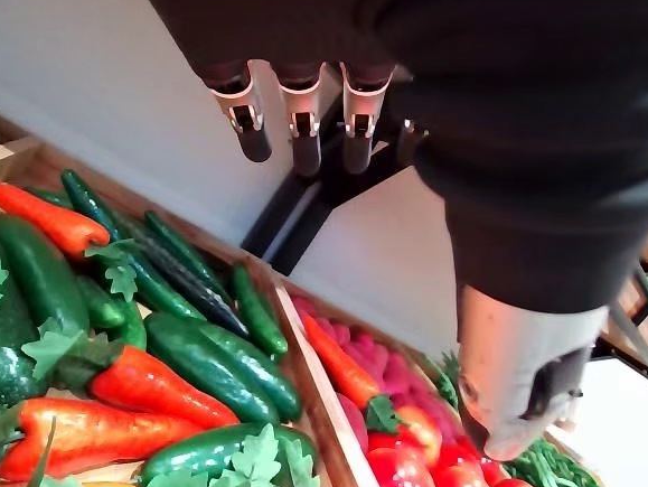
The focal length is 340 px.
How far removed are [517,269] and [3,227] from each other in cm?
37.0

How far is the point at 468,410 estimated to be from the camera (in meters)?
0.094

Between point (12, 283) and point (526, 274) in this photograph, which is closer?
point (526, 274)

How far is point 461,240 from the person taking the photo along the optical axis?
0.072m

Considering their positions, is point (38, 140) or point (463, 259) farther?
point (38, 140)

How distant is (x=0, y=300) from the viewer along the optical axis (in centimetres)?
23.8

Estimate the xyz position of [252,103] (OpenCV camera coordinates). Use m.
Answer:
(-0.030, -0.058, 0.144)

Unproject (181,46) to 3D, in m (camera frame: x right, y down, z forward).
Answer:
(-0.035, -0.049, 0.087)

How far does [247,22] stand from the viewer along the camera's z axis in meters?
0.073

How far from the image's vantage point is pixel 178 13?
0.251 ft

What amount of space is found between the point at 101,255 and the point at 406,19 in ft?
1.144

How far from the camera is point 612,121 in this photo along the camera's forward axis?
0.045m

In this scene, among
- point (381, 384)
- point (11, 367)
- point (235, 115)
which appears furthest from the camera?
point (381, 384)

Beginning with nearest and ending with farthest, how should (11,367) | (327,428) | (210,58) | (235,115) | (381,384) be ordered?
1. (210,58)
2. (235,115)
3. (11,367)
4. (327,428)
5. (381,384)

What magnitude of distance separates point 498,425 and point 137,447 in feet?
0.813

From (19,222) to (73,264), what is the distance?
52 mm

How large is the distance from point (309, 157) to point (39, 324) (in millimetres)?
229

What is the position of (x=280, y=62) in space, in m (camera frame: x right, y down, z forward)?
(-0.010, -0.044, 0.084)

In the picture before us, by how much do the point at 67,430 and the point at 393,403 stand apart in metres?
0.356

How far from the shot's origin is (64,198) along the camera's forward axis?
0.364 meters

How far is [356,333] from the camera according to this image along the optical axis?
0.652 meters

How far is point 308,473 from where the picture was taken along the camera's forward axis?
0.848 feet
